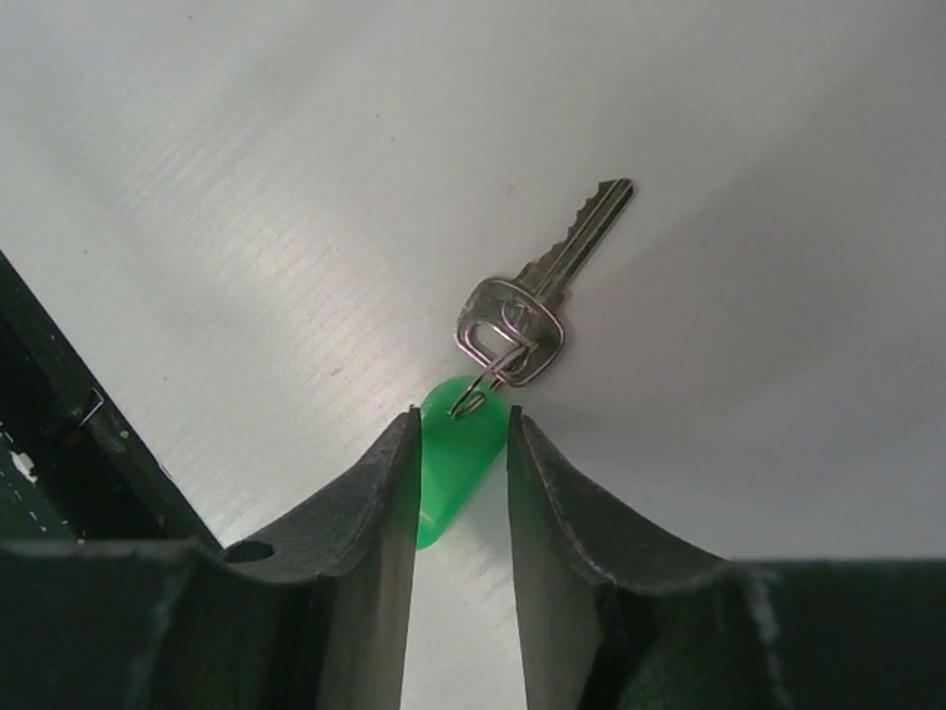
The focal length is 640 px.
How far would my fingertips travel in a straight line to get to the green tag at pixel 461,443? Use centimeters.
0.4cm from the fingertips.
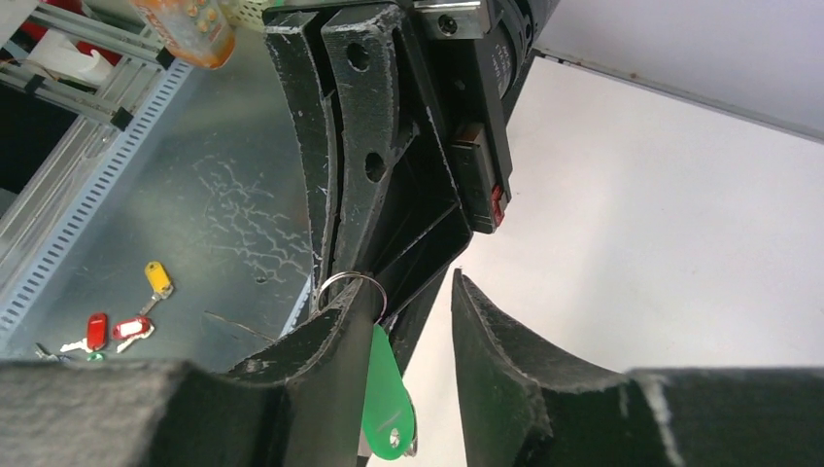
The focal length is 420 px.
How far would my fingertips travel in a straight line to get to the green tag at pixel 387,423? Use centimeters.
6.1cm from the fingertips.
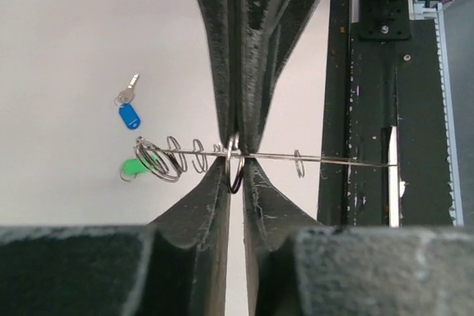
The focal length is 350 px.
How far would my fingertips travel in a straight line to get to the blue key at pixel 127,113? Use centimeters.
42.0cm from the fingertips.
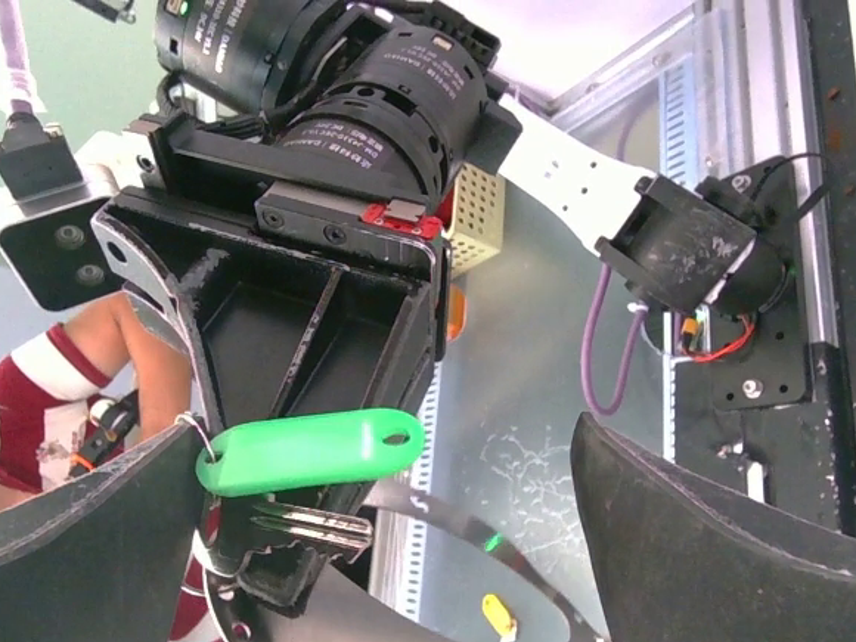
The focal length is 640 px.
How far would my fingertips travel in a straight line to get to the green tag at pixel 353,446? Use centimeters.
3.3cm from the fingertips.
